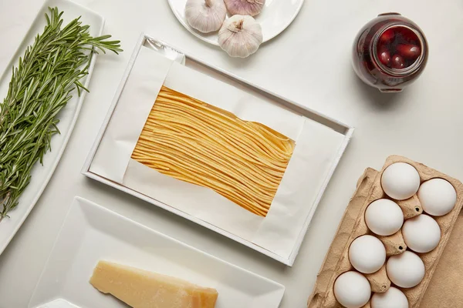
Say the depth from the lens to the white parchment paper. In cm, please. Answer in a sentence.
The white parchment paper appears at a camera distance of 82.3 cm.
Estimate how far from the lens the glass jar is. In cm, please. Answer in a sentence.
The glass jar appears at a camera distance of 77.6 cm.
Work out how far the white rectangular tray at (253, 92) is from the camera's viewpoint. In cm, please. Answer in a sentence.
The estimated depth of the white rectangular tray at (253, 92) from the camera is 83.1 cm.
